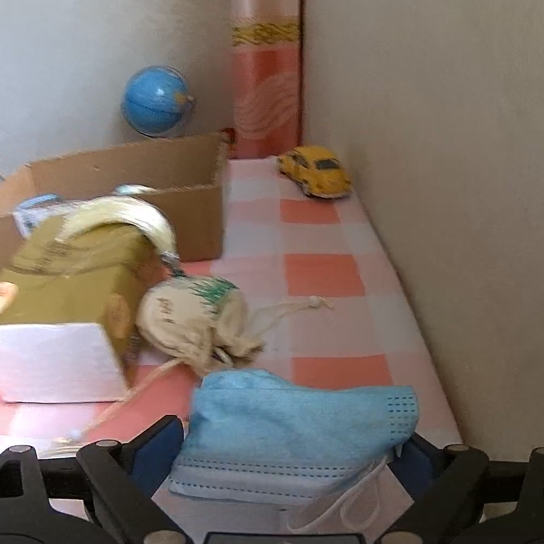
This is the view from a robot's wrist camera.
Width-wise, the blue mask seen at (298, 431) comes in at 3.8 cm.
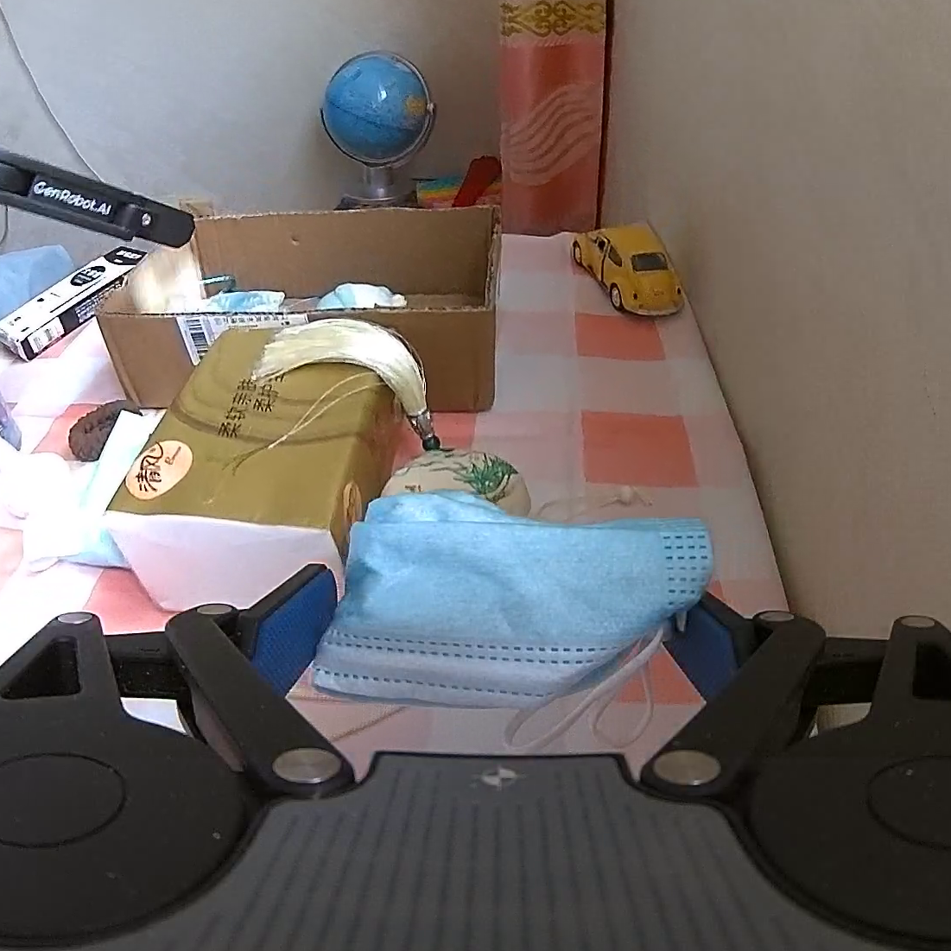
Width-wise, the blue face mask seen at (512, 599) comes in at 3.6 cm.
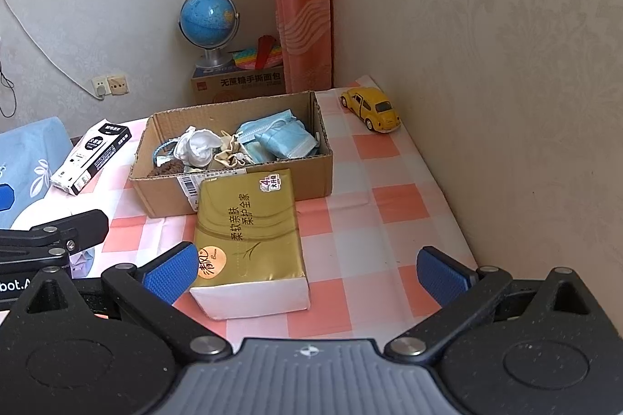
Width-wise, the yellow toy car seen at (373, 109) comes in at 5.3 cm.
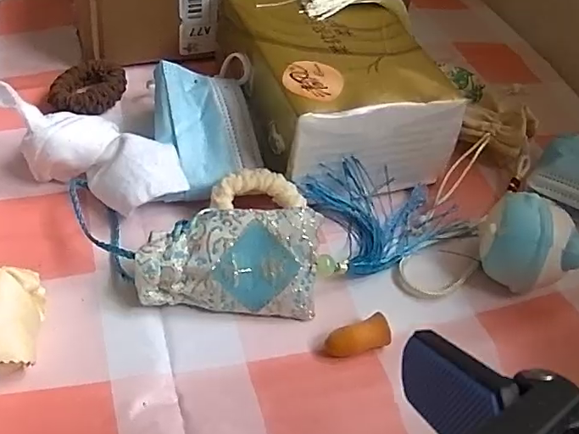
Width-wise, the brocade sachet seen at (234, 265) comes in at 4.3 cm.
